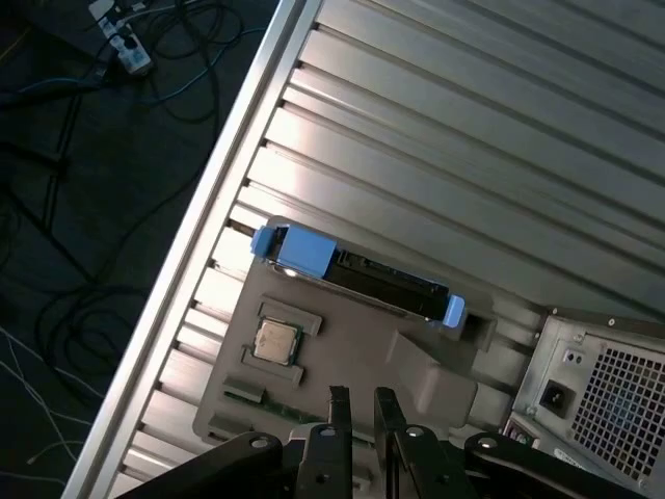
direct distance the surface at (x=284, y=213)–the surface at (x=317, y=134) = 7.9 cm
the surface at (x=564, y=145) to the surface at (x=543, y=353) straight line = 19.7 cm
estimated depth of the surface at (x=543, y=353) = 37.1 cm
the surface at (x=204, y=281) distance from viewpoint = 37.3 cm
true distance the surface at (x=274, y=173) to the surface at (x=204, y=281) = 11.8 cm
